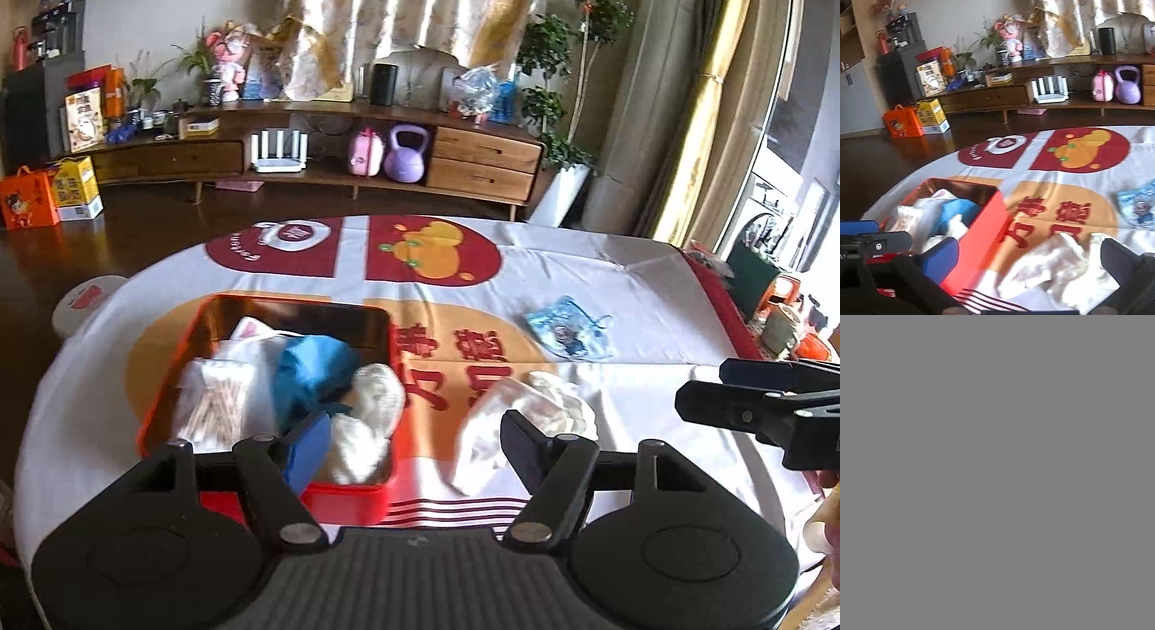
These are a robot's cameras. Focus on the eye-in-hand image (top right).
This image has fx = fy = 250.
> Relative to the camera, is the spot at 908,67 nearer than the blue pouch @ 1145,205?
No.
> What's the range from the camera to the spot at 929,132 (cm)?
Approx. 238.5 cm.
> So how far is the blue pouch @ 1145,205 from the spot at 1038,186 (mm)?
Approx. 209 mm.
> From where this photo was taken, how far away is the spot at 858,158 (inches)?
Approx. 100.5 in.
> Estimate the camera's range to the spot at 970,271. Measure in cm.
Approx. 33.6 cm.
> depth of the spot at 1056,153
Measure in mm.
Approx. 577 mm.
